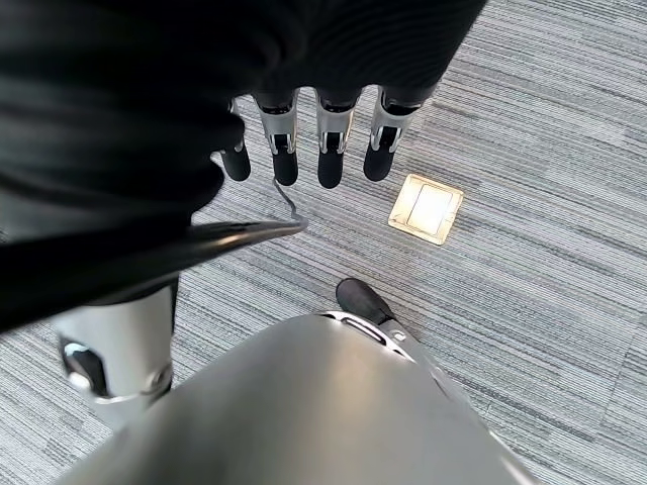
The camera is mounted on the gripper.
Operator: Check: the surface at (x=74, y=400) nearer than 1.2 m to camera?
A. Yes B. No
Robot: A
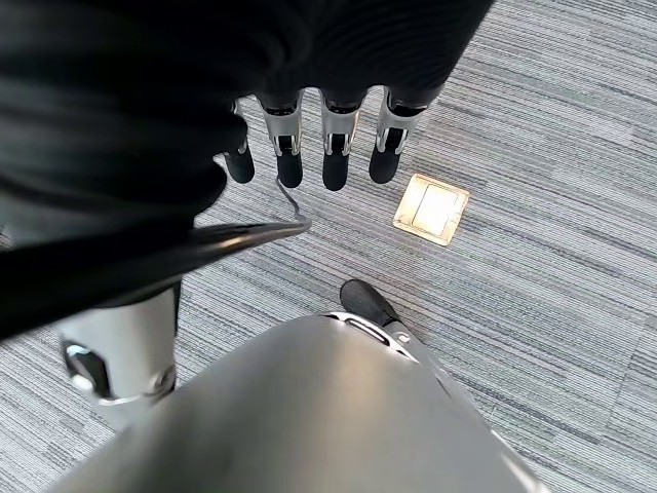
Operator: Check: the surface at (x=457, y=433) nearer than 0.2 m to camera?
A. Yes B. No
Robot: A
